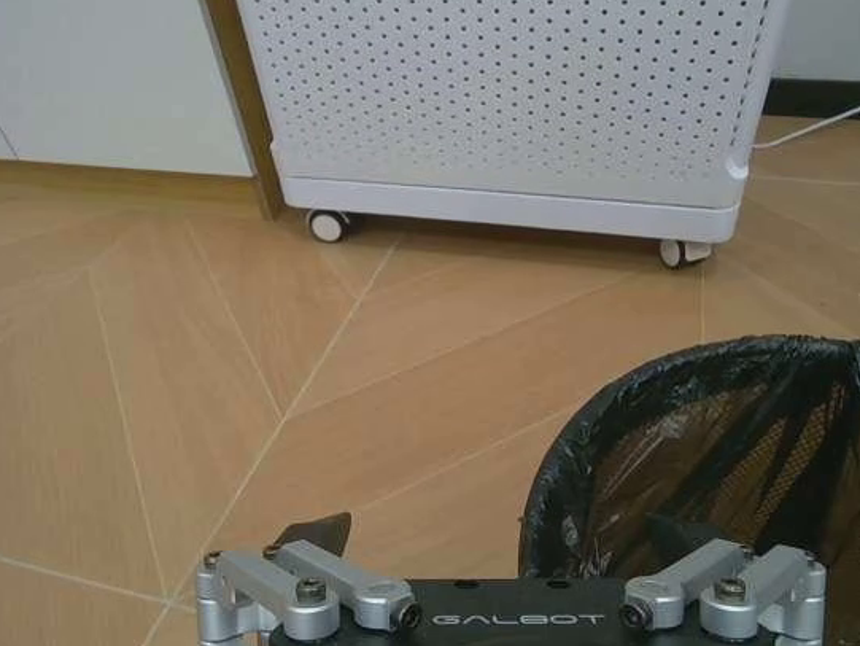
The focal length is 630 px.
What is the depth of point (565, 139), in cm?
67.1
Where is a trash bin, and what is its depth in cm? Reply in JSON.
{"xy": [830, 447], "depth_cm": 30.7}
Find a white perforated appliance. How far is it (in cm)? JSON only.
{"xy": [585, 110], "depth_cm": 64.6}
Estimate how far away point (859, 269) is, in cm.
75.4
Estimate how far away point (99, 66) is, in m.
0.79
